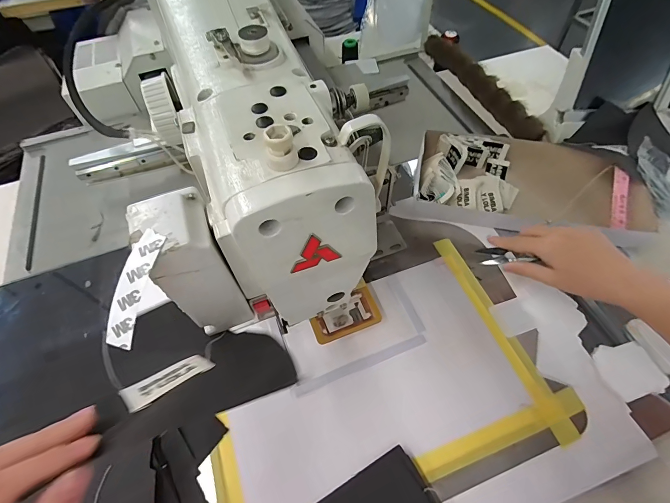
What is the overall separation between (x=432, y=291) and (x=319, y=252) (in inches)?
9.89

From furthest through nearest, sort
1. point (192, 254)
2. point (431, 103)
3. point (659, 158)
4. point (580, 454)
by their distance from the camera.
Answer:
point (431, 103)
point (659, 158)
point (580, 454)
point (192, 254)

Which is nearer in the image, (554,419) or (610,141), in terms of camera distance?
(554,419)

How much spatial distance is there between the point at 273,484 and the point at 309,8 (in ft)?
5.264

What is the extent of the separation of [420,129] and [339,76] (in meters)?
0.225

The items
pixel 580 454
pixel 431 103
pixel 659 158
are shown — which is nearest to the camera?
pixel 580 454

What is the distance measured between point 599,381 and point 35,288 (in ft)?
2.320

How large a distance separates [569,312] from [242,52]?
18.06 inches

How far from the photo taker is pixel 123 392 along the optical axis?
224 millimetres

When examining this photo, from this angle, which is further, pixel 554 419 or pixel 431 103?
pixel 431 103

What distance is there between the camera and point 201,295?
0.841 feet

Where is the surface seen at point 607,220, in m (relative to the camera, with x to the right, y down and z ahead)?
(0.389, -0.044, 0.506)

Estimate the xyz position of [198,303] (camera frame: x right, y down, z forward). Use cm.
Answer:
(-10.1, 3.8, 26.4)

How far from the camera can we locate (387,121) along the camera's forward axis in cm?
65.7

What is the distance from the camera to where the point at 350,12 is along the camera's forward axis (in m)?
1.406

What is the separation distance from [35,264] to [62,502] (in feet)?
1.619

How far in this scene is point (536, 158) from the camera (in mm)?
544

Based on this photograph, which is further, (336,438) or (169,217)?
(336,438)

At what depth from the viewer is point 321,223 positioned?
0.233 m

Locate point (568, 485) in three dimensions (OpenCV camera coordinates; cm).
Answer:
(22.7, 22.8, 34.5)

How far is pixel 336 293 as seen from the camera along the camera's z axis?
33.3 cm

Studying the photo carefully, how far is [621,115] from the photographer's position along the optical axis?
55.3 cm

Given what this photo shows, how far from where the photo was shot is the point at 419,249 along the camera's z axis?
1.613 feet
